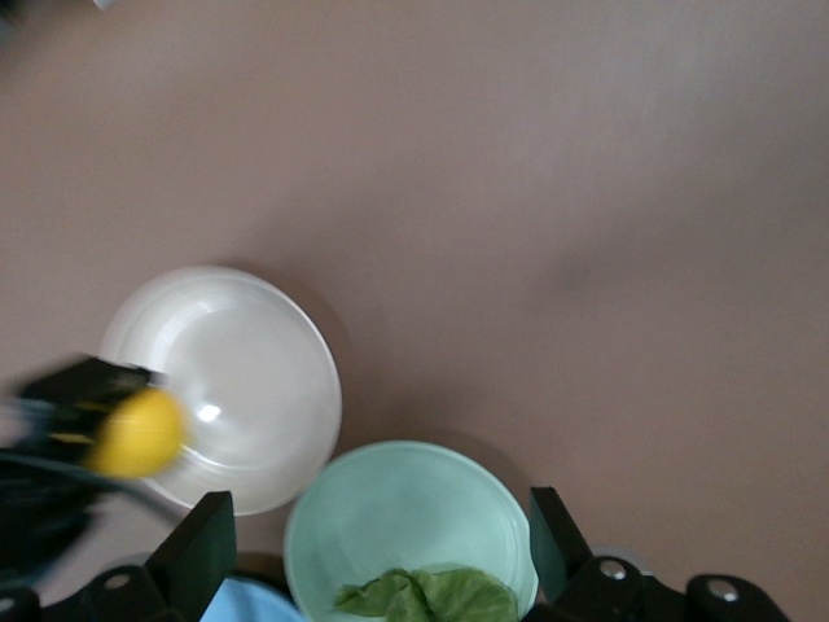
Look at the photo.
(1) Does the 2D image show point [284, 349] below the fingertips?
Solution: No.
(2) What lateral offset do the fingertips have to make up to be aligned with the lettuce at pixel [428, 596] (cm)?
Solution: 2 centimeters to the right to line up with the lettuce at pixel [428, 596].
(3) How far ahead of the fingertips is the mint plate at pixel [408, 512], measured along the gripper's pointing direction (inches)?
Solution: Still 9 inches.
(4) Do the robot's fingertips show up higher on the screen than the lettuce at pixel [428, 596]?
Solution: Yes.
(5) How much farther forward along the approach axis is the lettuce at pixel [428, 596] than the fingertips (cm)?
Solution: Approximately 21 centimeters.
